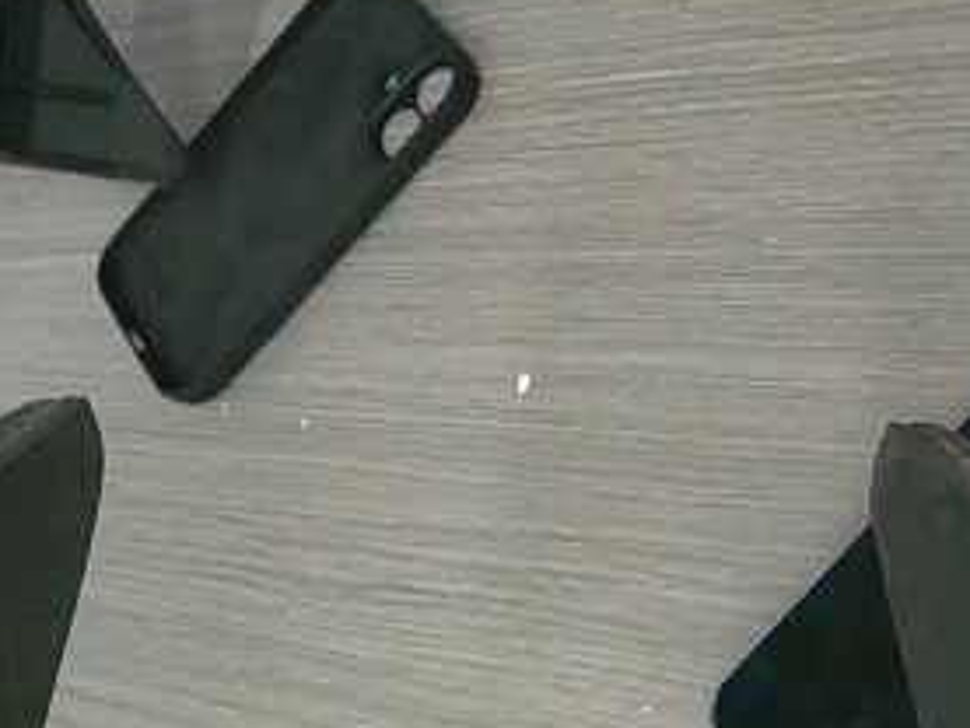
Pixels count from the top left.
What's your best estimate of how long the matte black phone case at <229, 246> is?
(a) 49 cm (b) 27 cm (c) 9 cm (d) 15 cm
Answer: (d) 15 cm
